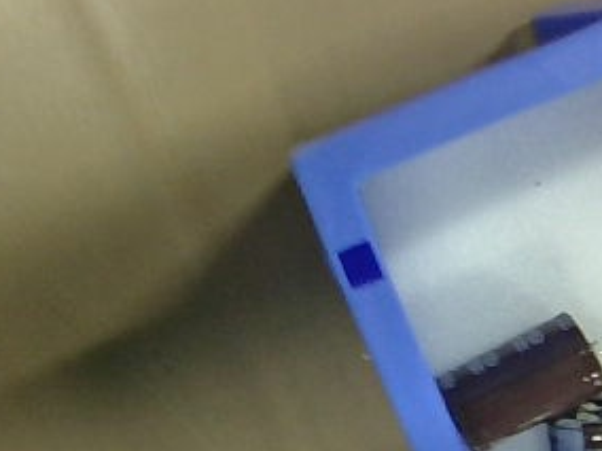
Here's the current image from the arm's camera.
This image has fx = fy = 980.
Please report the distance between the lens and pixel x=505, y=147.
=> Estimated at 36.7cm.
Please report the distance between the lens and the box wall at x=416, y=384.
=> Estimated at 24.7cm.
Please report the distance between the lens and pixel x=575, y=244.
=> Estimated at 37.4cm.
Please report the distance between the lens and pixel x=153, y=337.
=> Estimated at 37.9cm.
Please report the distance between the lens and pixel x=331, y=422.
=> Estimated at 38.6cm.
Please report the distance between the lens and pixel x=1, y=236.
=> Estimated at 37.0cm.
